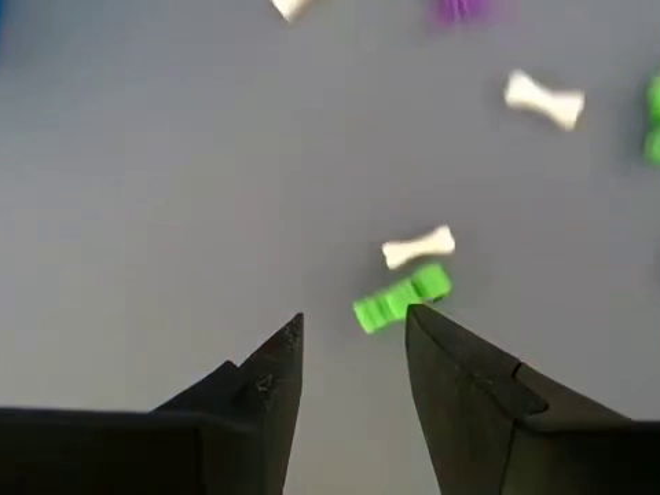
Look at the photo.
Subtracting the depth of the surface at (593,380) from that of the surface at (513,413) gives -10.1 cm.
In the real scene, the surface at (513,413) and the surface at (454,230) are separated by 10.8 cm, point to point.
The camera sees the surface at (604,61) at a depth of 15.3 cm.
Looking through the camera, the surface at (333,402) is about 17.2 cm away.
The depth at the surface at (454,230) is 16.3 cm.
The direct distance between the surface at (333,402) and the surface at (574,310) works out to 9.3 cm.
